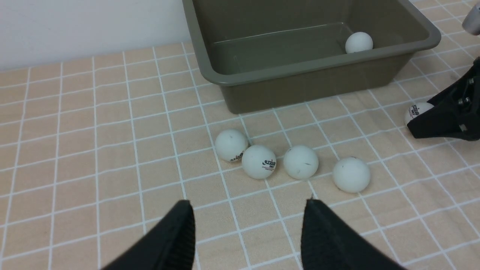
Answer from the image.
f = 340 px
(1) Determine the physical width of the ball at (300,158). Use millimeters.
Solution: About 38 millimeters, judging by the image.
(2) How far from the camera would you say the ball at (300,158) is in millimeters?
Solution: About 373 millimeters from the camera.
